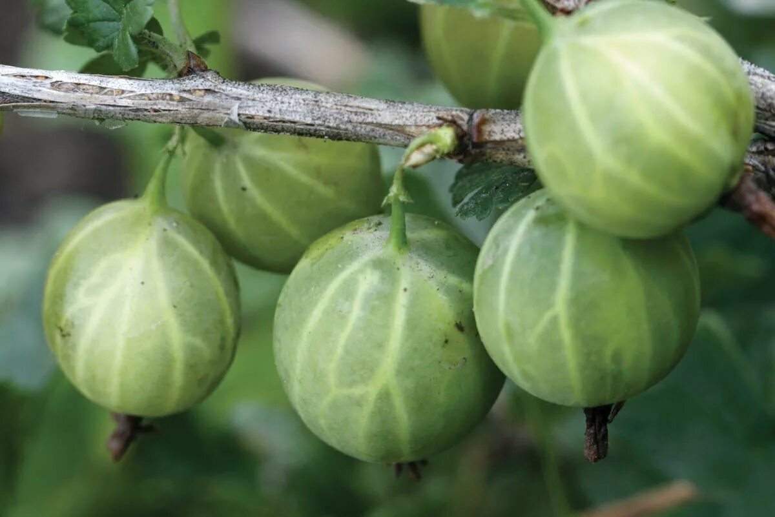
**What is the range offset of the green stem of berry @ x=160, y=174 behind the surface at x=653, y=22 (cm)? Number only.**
3.0

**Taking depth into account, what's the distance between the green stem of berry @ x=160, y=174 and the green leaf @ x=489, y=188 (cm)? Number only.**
3.1

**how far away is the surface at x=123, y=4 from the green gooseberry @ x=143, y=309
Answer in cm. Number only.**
2.7

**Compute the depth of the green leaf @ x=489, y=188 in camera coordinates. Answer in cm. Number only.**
11.6

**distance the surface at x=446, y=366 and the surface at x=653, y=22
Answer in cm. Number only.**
3.3

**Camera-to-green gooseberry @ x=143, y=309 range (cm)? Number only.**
11.7

